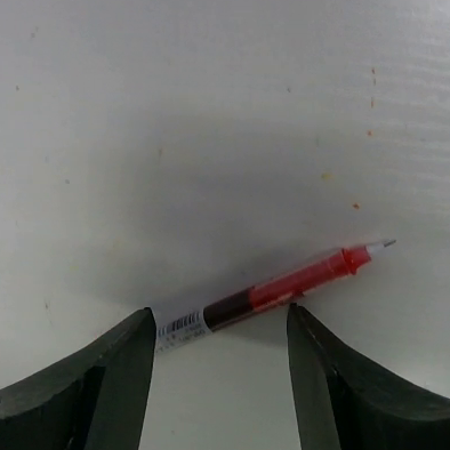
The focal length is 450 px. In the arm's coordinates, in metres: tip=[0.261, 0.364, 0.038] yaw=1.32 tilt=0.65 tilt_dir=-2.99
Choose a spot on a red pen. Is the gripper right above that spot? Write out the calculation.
Red pen: at (268, 295)
Where the gripper would land: (227, 310)
Error right in the picture ≈ 0.015 m
Error up in the picture ≈ 0.008 m
Picture right, in the arm's axes = (cos(yaw), sin(yaw)) = (cos(1.32), sin(1.32)) = (0.248, 0.969)
Picture up, in the arm's axes = (-sin(yaw), cos(yaw)) = (-0.969, 0.248)
Move = error right × picture right + error up × picture up = 0.015 × (0.248, 0.969) + 0.008 × (-0.969, 0.248) = (-0.004, 0.017) m
New position = tip + move = (0.261, 0.364) + (-0.004, 0.017) = (0.257, 0.381) m
Length of the move = √((-0.004)² + 0.017²) = 0.017 m
Lined up (within 0.02 m)? 0.017 < 0.02, so yes
